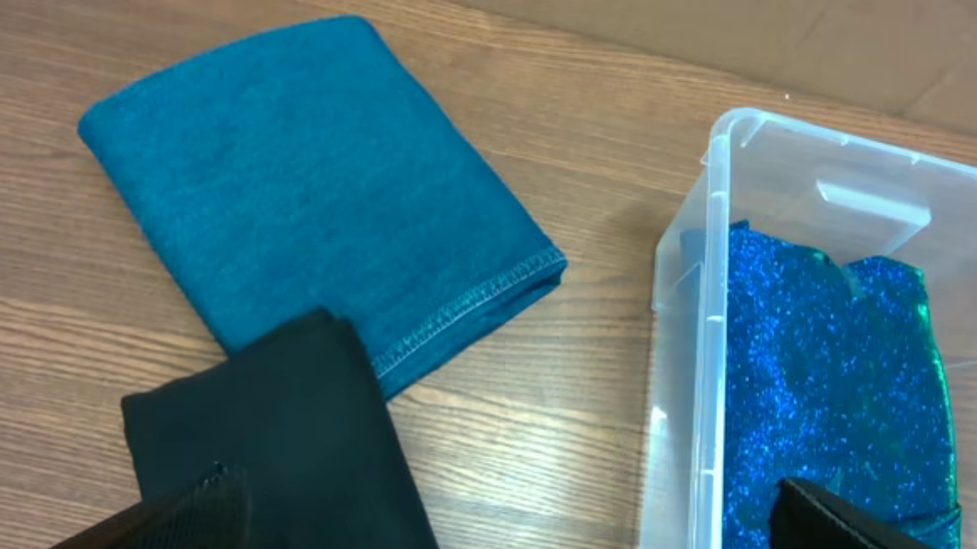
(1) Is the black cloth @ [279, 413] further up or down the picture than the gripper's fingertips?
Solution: up
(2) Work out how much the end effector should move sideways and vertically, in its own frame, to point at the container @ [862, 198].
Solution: 25cm right, 3cm down
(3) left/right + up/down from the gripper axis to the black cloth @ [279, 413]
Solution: 12cm left, 11cm down
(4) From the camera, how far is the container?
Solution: 38cm
